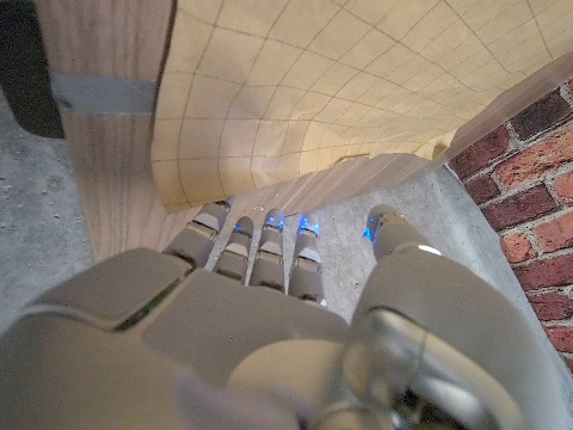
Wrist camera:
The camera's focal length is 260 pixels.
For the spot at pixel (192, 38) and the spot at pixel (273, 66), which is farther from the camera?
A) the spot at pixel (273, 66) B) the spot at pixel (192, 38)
A)
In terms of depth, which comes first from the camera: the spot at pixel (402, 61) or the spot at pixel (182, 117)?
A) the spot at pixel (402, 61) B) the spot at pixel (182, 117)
B)
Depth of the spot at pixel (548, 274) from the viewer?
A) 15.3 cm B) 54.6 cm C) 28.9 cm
B)
